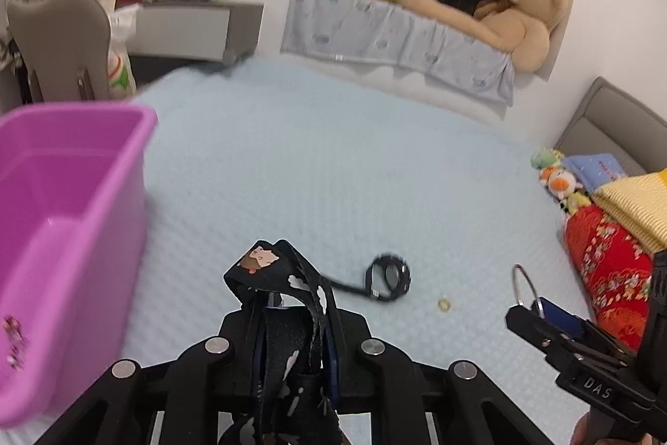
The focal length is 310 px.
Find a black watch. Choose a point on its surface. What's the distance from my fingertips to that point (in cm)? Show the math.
Where the fingertips would meet: at (294, 291), depth ≈ 13.1 cm
Black watch: at (387, 284), depth ≈ 42.9 cm
Ahead = object depth − fingertip depth = 42.9 − 13.1 = 29.8 cm
Right of the fingertips ≈ 13.7 cm
Down from the fingertips ≈ 7.3 cm
Straight-line distance = √(ahead² + right² + down²) = √(29.8² + 13.7² + 7.3²) = 33.6 cm
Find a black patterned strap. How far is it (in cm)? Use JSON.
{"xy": [285, 277], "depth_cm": 9.8}
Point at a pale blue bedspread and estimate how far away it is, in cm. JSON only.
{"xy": [320, 177], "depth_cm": 60.1}
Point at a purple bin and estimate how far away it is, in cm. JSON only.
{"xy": [46, 247], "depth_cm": 33.5}
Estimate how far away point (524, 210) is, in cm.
72.8
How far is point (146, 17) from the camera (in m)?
0.795
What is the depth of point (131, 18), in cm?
66.8
